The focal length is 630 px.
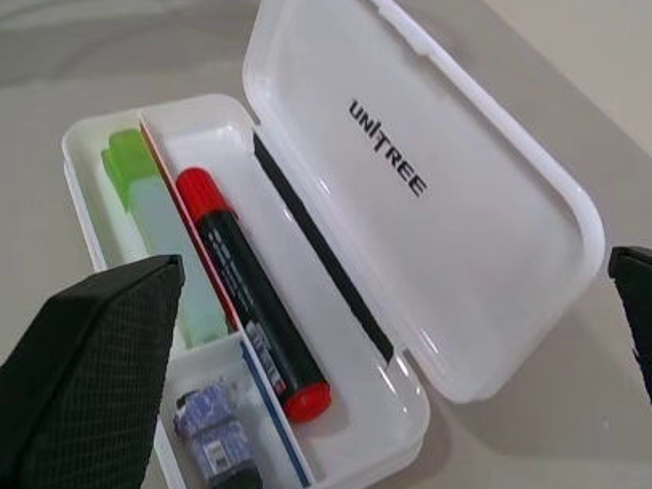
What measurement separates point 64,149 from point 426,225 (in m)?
0.164

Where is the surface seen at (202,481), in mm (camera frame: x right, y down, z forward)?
(-39, 75, 203)

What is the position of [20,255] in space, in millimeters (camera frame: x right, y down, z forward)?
(-121, 4, 255)

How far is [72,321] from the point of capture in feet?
0.238

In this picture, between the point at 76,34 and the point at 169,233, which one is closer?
the point at 169,233

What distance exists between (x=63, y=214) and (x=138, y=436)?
0.688 feet

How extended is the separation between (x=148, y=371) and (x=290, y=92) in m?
0.214

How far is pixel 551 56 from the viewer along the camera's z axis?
1.289ft

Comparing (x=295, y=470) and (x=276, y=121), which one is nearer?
(x=295, y=470)

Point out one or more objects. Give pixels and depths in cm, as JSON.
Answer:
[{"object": "red marker", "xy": [245, 289], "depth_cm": 23.8}, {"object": "green marker", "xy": [151, 217], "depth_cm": 26.1}]

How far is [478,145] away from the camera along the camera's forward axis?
0.643 feet

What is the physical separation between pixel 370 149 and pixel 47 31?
0.756 ft

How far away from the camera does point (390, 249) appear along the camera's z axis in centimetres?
24.4

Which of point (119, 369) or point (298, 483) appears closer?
point (119, 369)

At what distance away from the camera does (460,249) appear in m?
0.212

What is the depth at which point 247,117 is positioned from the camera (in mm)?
312

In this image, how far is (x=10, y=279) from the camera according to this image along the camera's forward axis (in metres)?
0.247

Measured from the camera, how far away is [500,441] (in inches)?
8.66
